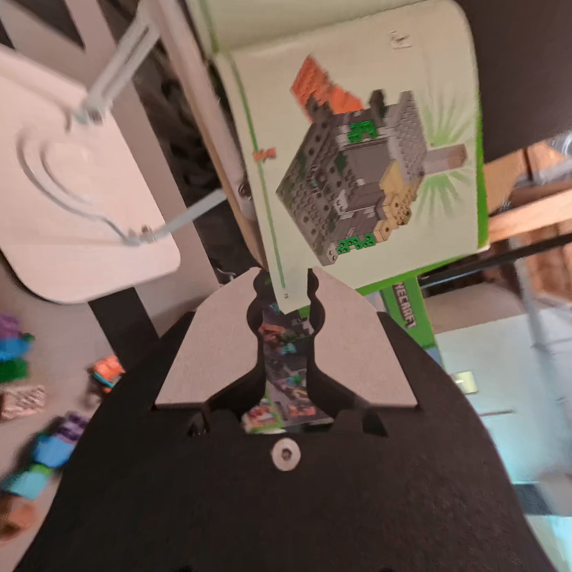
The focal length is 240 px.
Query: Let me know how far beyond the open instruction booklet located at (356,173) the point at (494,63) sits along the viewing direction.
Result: Roughly 1 in
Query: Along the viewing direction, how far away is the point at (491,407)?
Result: Roughly 162 in
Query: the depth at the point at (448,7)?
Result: Roughly 6 in
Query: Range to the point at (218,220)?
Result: Roughly 74 in
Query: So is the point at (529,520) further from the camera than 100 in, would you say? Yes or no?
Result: Yes
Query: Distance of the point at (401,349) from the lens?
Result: Roughly 3 in
